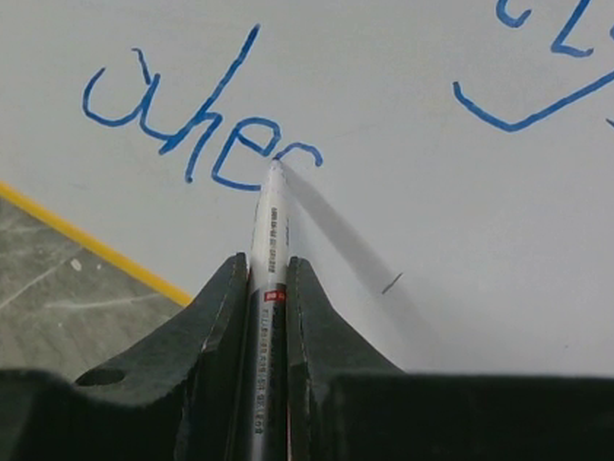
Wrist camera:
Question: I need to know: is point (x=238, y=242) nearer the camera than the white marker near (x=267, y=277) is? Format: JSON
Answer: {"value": false}

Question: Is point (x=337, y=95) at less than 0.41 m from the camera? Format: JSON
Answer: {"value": true}

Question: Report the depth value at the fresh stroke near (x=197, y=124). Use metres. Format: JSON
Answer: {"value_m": 0.202}

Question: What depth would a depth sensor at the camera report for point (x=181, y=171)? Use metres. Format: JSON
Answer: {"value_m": 0.210}

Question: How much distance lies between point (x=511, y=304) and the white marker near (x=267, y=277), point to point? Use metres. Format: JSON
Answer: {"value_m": 0.097}

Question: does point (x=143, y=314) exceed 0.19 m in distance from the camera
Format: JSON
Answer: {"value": true}

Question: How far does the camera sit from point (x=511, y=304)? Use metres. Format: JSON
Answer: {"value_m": 0.196}

